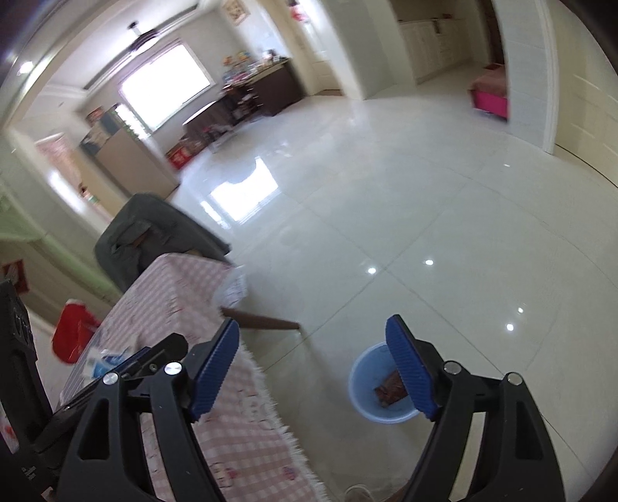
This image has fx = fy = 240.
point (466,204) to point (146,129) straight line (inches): 187.5
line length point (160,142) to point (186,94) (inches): 41.2
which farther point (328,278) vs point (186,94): point (186,94)
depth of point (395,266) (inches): 40.2
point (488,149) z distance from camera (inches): 44.5
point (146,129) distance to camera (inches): 120.0
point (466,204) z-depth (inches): 40.2
